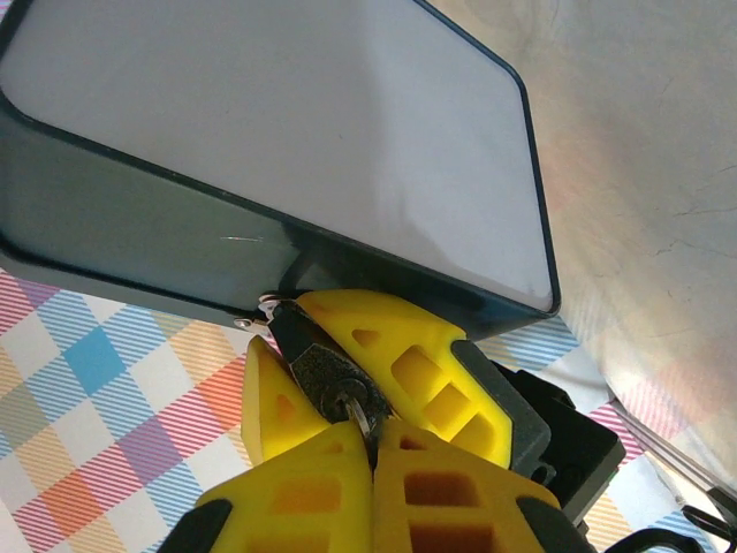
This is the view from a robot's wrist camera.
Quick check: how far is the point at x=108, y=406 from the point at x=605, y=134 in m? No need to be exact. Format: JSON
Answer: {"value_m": 0.80}
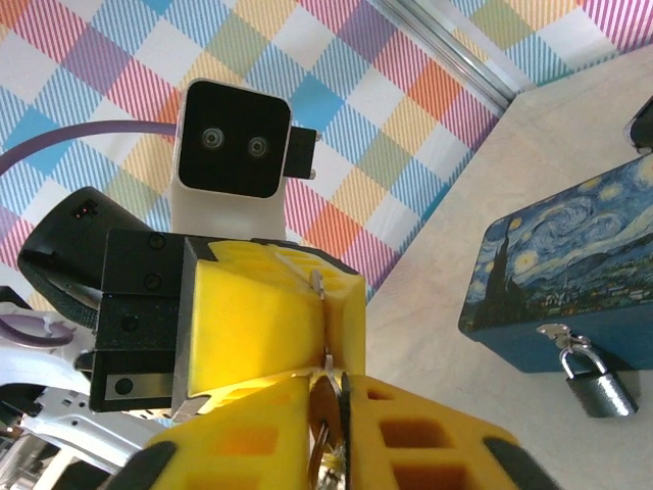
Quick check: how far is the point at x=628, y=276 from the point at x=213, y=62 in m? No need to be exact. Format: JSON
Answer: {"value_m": 0.72}
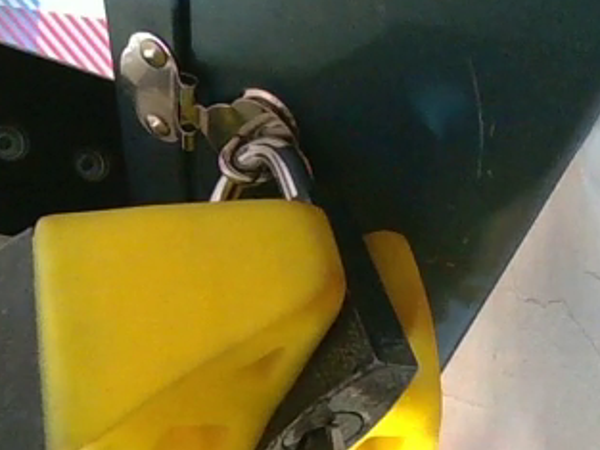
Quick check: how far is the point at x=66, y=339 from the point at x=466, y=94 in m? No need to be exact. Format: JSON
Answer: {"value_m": 0.06}
